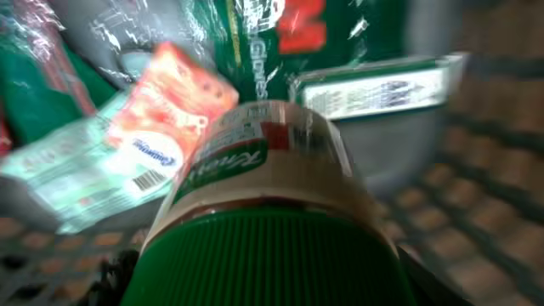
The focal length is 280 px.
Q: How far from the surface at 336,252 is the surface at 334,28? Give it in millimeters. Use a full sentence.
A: The Euclidean distance from the surface at 334,28 to the surface at 336,252 measures 153 mm.
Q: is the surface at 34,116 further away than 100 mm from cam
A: yes
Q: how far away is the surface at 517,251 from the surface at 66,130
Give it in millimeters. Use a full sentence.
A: Measured point to point, the surface at 66,130 and the surface at 517,251 are 277 mm apart.
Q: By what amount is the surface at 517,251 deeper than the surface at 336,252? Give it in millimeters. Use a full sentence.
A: The front-to-back separation from the surface at 336,252 back to the surface at 517,251 is 73 mm.
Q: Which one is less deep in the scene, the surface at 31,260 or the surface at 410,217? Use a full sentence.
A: From the camera's viewpoint, the closer of the surface at 31,260 and the surface at 410,217 is the surface at 410,217.
